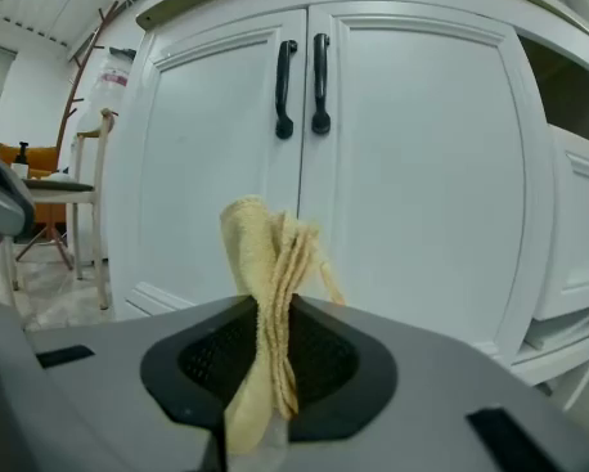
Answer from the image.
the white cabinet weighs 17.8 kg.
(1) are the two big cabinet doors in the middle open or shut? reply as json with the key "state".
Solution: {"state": "shut"}
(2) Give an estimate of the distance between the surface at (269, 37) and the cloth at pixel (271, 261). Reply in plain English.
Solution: The distance is about 25.8 centimetres.
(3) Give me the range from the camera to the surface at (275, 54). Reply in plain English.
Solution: The surface at (275, 54) sits about 16.5 centimetres away.
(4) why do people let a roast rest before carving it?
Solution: resting helps the meat hold on to its juices, so less runs out when you cut it.
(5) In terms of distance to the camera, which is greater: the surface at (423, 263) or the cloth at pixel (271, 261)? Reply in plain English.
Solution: I think the surface at (423, 263).
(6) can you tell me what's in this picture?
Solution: a gripper holds a bunched-up pale yellow cloth in front of a white cabinet with dark handles, with a chair and a wooden coat stand off to the left.
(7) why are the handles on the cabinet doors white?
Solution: they aren't, they're black
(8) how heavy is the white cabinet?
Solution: the white cabinet weighs 17.8 kg.
